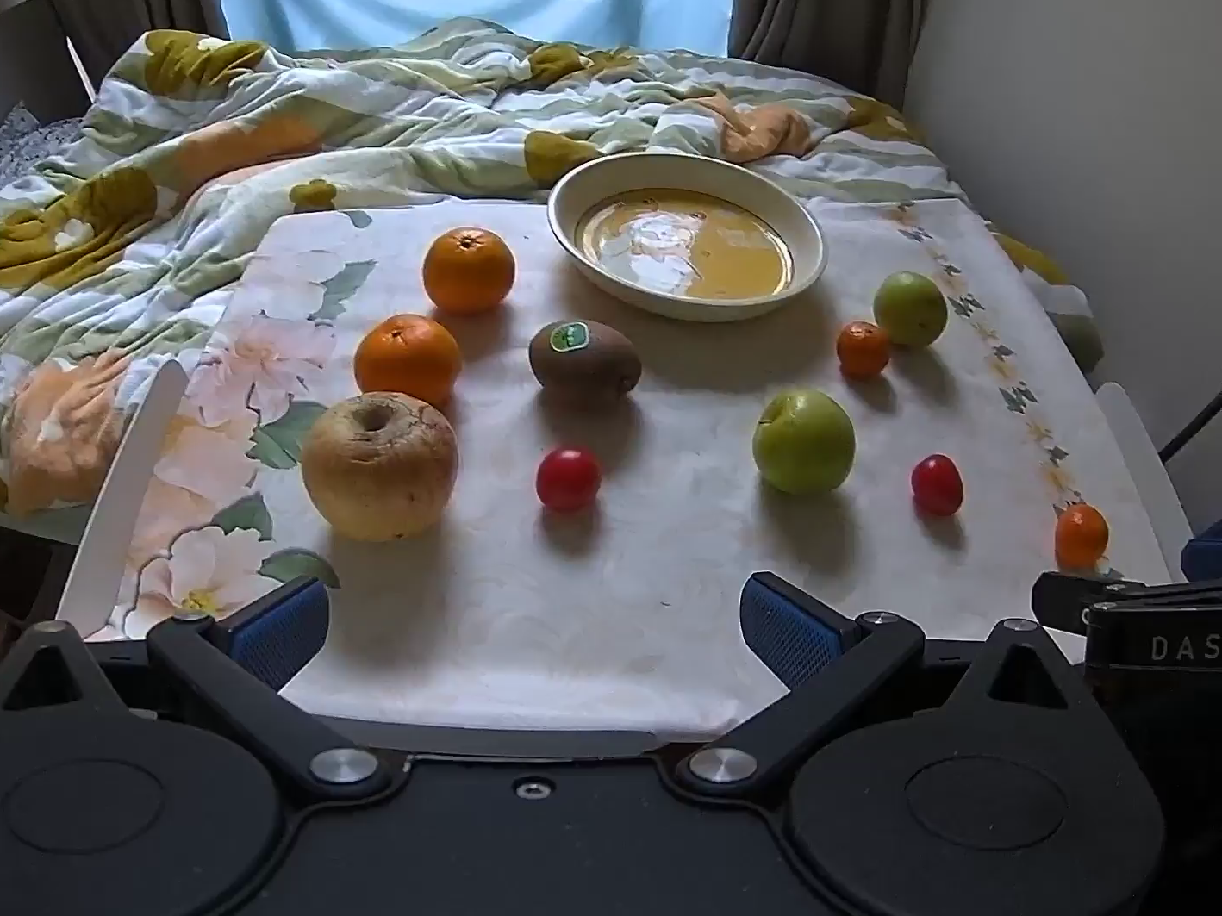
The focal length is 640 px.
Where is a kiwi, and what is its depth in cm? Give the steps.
Pixel: (583, 354)
Endpoints: (529, 352), (640, 361)
Size in pixels = √((640 - 529)² + (361 - 352)²) = 111 px
Real size ≈ 6.0 cm
Distance = focal length · real size / size in pixels = 640 · 6.0 / 111 = 34.6 cm
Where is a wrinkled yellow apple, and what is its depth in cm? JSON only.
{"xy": [378, 466], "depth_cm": 26.1}
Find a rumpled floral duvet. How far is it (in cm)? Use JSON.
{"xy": [187, 177], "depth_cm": 85.0}
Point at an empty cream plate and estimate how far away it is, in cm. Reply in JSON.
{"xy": [686, 242], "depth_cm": 44.8}
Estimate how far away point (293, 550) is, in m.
0.302
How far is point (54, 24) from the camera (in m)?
1.026
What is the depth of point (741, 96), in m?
1.081
